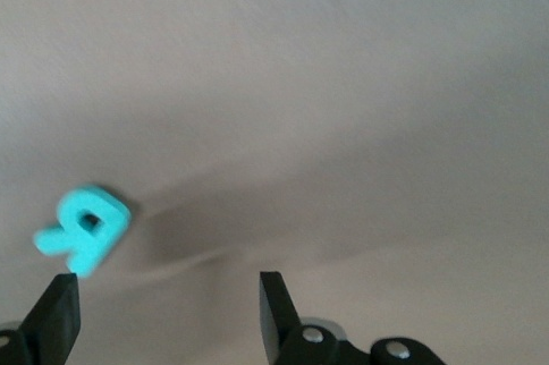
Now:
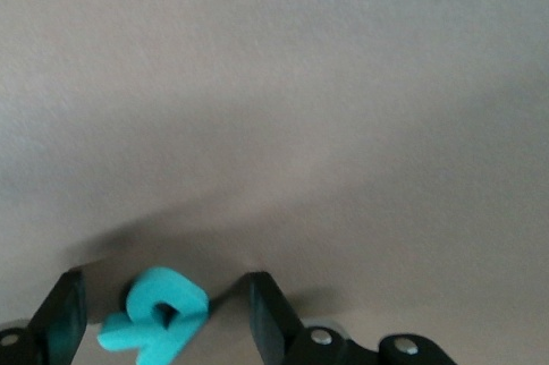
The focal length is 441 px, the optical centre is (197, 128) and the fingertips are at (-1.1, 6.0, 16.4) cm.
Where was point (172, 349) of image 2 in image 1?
[99, 253]
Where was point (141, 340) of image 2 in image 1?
[72, 246]
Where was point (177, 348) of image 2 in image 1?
[102, 252]
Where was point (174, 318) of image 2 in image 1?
[98, 226]
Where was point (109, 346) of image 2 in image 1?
[45, 250]
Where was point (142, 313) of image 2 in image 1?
[70, 220]
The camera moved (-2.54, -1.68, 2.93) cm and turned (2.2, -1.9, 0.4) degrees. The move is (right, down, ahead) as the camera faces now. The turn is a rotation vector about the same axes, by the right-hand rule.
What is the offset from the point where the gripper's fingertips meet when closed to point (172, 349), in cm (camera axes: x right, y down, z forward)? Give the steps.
Same point in image 1: (99, 253)
Lens distortion: small
Corrected for the turn = (99, 253) rotated by (-2.2, 1.9, -0.4) degrees = (114, 271)
Disparity in y = 271 − 349 = -78 px
Pixels from centre = 271 − 128 = 143 px
Depth = (focal length × move down − pixels from centre × move ahead) ÷ disparity = (441 × (-1.68) − 143 × 2.93) ÷ (-78) = (-740.88 − 418.99) ÷ (-78) = -1159.87 ÷ (-78) = 14.9 cm
Right of the camera = (x − centre x) × depth ÷ focal length = (172 − 197) × 14.9 ÷ 441 = -0.8 cm
Down from the camera = (y − centre y) × depth ÷ focal length = (349 − 128) × 14.9 ÷ 441 = 7.5 cm
From the fingertips = (right, down, depth) − fingertips = (-0.8, 7.5, 14.9) − (-1.1, 6.0, 16.4) = (0.3, 1.5, -1.5) cm
Between the fingers? maybe
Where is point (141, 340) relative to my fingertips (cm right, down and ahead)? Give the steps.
Same point in image 1: (72, 246)
Lens distortion: small
Corrected for the turn = (72, 246) rotated by (-2.2, 1.9, -0.4) degrees = (87, 264)
Disparity in y = 264 − 340 = -76 px
Pixels from centre = 264 − 128 = 136 px
Depth = (focal length × move down − pixels from centre × move ahead) ÷ disparity = (441 × (-1.68) − 136 × 2.93) ÷ (-76) = (-740.88 − 398.48) ÷ (-76) = -1139.36 ÷ (-76) = 15.0 cm
Right of the camera = (x − centre x) × depth ÷ focal length = (141 − 197) × 15.0 ÷ 441 = -1.9 cm
Down from the camera = (y − centre y) × depth ÷ focal length = (340 − 128) × 15.0 ÷ 441 = 7.2 cm
From the fingertips = (right, down, depth) − fingertips = (-1.9, 7.2, 15.0) − (-1.1, 6.0, 16.4) = (-0.8, 1.2, -1.4) cm
Between the fingers? maybe
